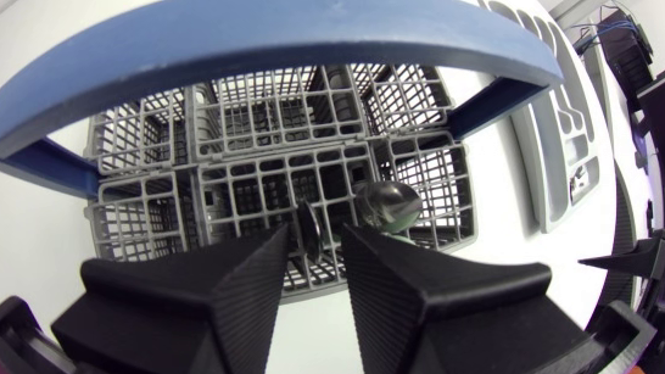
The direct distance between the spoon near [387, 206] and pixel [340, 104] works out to 6.9 cm.
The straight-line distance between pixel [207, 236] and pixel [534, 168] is 39.1 cm.
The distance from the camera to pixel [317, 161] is 14.1 cm.
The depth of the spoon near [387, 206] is 12.5 cm.
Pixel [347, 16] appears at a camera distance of 3.9 cm.
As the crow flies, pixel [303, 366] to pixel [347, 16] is 28.6 cm.
